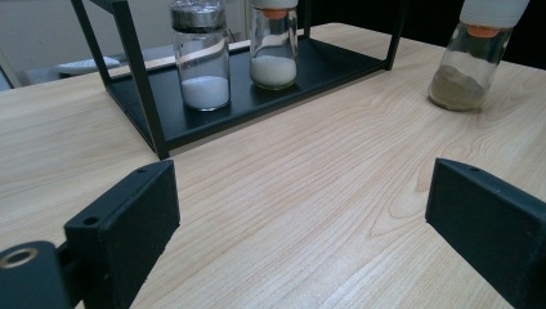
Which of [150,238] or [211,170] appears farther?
[211,170]

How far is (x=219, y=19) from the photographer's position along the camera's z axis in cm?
30.2

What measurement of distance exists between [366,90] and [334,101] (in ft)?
0.22

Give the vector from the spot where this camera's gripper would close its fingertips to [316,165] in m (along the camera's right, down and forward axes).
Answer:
(0.035, 0.003, 0.175)

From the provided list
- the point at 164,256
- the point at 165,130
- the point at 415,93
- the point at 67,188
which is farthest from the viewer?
the point at 415,93

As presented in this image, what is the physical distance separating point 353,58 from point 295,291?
1.508 ft

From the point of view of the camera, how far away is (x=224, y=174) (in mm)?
275

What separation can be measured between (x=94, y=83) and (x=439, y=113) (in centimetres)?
53.3

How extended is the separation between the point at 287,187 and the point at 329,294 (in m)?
0.10

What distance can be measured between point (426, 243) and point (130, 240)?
0.21 metres

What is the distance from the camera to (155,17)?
1.49 metres

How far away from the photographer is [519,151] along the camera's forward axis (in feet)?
1.03

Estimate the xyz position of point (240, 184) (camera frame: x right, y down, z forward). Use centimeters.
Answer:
(-3.1, 2.8, 26.2)

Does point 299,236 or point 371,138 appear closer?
point 299,236

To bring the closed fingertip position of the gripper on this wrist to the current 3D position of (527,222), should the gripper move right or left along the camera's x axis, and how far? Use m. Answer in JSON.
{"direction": "right", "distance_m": 0.049}

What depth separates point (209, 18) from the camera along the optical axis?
0.29 m

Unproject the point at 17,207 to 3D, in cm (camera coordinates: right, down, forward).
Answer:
(-21.6, 4.5, 23.5)

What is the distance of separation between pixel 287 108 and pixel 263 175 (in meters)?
0.15

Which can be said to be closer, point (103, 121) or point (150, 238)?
point (150, 238)

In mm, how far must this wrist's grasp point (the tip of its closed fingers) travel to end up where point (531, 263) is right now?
72

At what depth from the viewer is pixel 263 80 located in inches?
15.91

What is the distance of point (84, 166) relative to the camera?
280 mm

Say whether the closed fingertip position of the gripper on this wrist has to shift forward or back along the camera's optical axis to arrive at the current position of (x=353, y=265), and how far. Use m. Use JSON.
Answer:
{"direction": "forward", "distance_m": 0.083}

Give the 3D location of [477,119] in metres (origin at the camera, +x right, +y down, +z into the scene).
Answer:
(0.274, -0.048, 0.372)

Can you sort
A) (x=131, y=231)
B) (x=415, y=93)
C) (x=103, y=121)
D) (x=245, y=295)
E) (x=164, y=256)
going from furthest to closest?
(x=415, y=93) > (x=103, y=121) > (x=164, y=256) > (x=245, y=295) > (x=131, y=231)

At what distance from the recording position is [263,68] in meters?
0.39

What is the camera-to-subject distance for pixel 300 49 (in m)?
0.57
